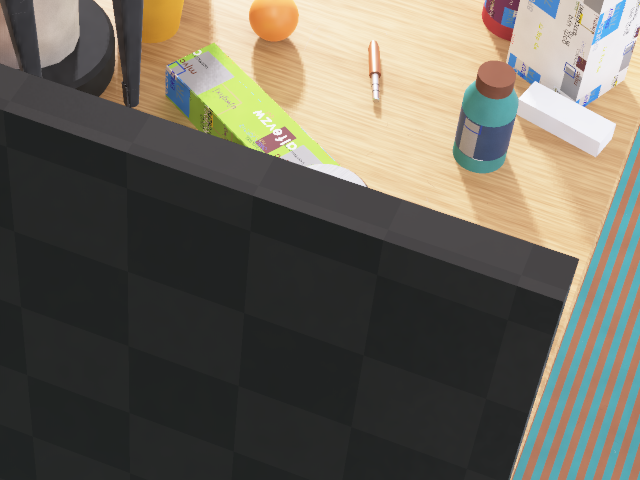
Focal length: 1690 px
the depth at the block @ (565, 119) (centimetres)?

140

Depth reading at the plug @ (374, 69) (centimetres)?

143

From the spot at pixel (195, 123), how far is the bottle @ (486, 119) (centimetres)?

24

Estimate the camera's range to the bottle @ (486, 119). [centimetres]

133

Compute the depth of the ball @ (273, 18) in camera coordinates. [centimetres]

143

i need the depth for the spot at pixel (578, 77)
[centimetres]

140

